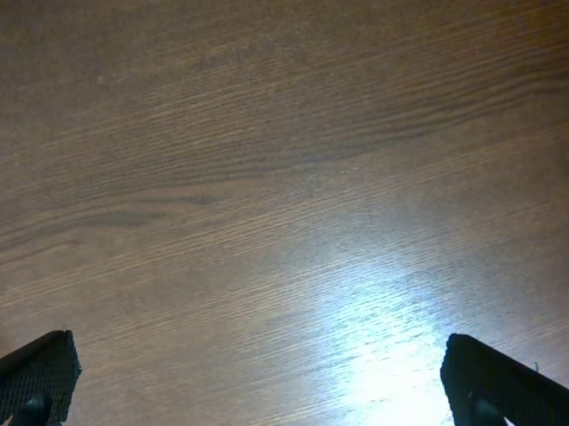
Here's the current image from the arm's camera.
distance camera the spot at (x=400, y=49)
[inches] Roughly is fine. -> 11 in
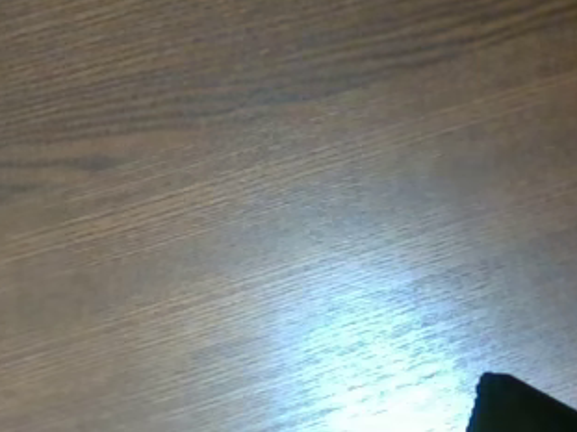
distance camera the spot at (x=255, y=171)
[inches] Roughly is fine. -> 11 in
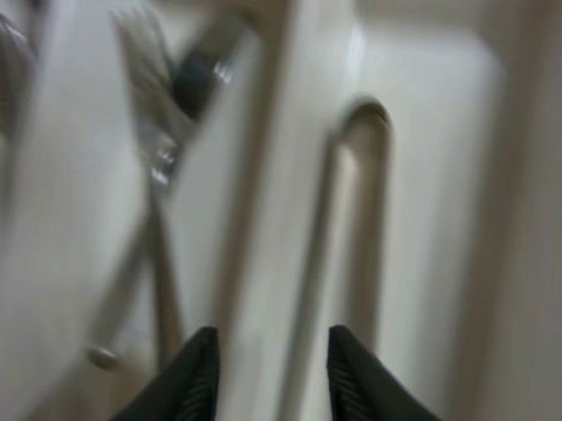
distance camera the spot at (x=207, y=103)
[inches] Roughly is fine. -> 7 in
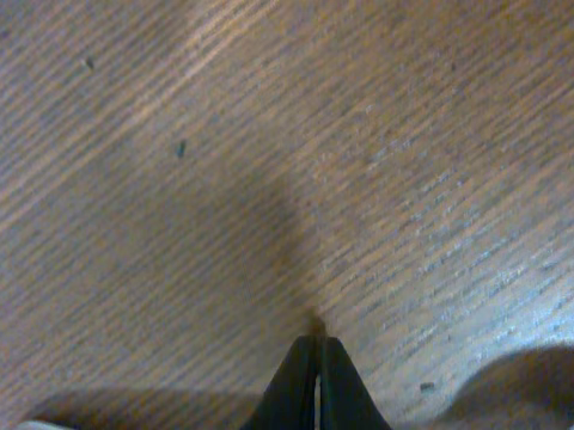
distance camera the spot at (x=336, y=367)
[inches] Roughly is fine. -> 3 in
